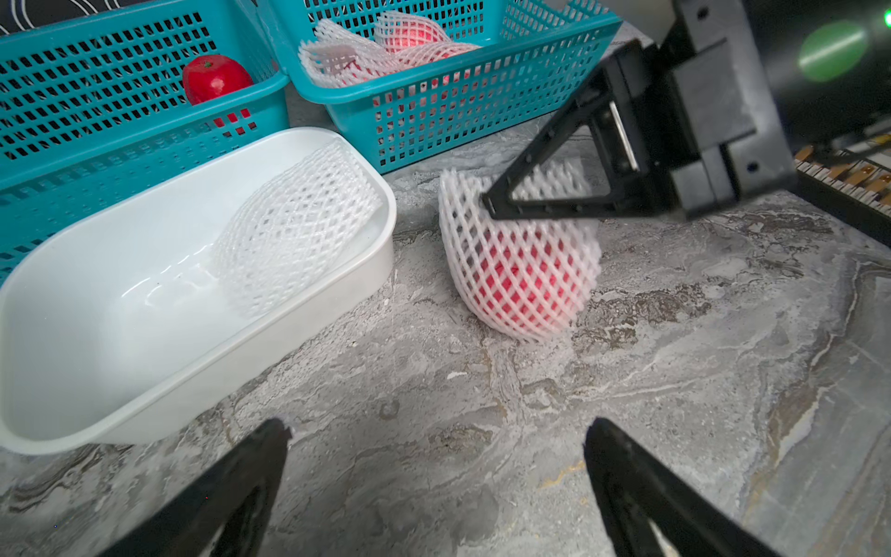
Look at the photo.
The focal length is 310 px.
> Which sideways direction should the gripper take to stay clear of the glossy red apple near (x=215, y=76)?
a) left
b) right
b
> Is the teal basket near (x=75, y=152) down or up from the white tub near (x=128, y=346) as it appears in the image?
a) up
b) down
a
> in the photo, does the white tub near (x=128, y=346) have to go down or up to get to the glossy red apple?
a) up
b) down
a
